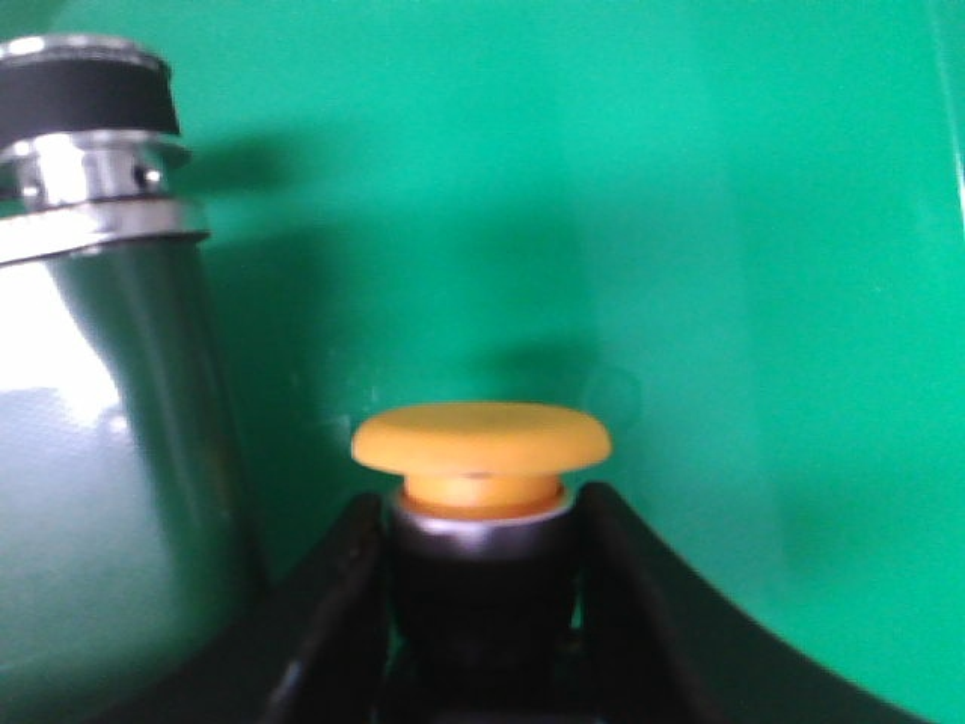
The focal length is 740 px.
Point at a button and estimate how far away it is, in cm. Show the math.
Pixel: (480, 438)
Endpoints: (355, 459), (606, 459)
Size in the image = 606 − 355 = 251 px
True size ≈ 3.7 cm
Distance = focal length × true size / size in the image = 740 × 3.7 / 251 = 10.9 cm
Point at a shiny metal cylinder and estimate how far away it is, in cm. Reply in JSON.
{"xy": [89, 377], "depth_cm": 10.0}
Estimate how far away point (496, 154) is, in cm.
16.2
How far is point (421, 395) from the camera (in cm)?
15.9
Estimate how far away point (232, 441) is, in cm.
11.1
